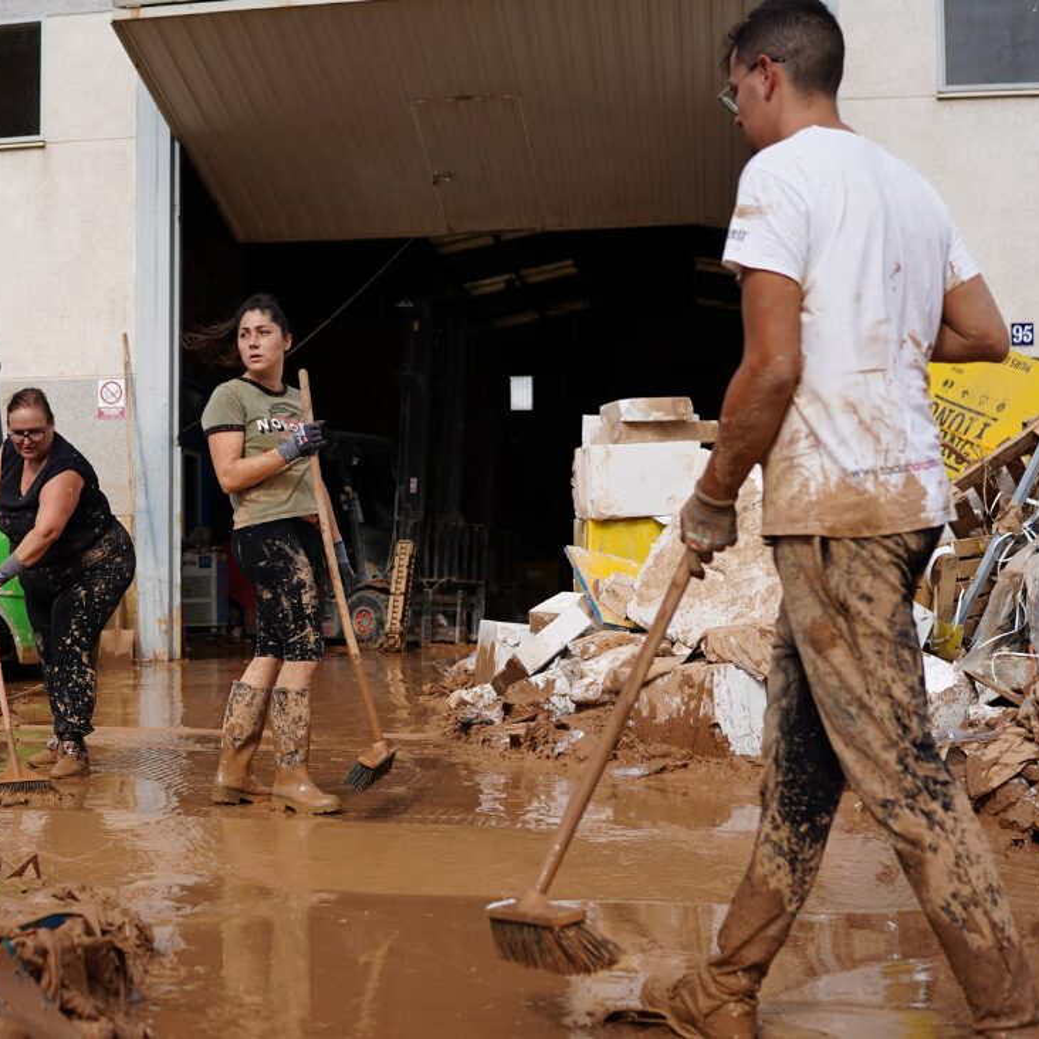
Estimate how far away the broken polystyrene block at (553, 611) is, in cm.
799.6
